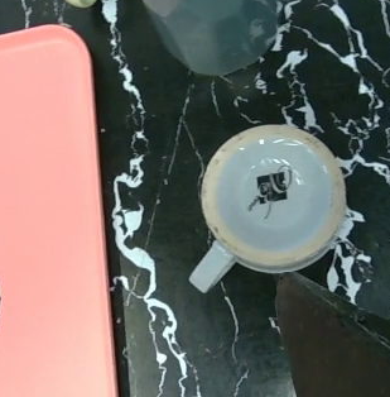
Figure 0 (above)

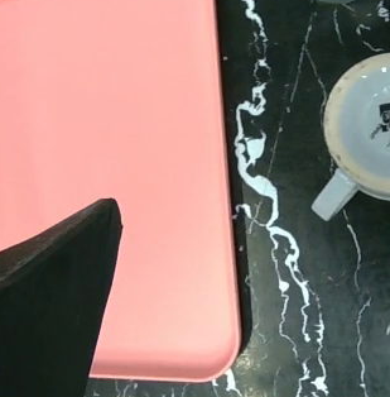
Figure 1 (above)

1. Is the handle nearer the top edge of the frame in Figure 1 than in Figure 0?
Yes.
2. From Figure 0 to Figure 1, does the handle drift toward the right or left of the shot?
Right.
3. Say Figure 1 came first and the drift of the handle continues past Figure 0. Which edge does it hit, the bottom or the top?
The bottom.
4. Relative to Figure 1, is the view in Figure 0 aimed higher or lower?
Higher.
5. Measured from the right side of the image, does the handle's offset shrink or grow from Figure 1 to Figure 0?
Grow.
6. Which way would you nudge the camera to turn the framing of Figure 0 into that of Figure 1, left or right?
Left.
